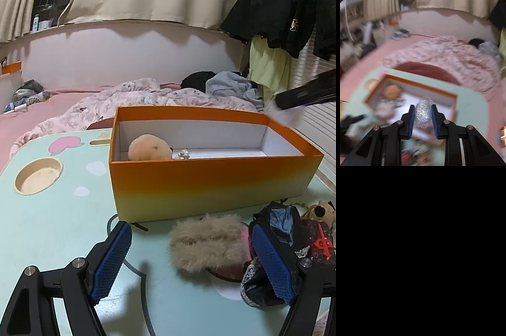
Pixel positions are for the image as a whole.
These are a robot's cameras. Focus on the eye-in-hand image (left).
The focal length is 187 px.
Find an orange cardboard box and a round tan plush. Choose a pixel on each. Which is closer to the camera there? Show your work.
Orange cardboard box: at (213, 166), depth ≈ 14.0 cm
Round tan plush: at (149, 152), depth ≈ 20.5 cm
Compare the depths: 14.0 < 20.5
Answer: orange cardboard box
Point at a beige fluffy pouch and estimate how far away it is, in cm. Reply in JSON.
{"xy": [207, 244], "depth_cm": 12.4}
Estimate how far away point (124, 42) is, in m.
1.11
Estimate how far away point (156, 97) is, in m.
0.66
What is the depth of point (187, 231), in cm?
13.2
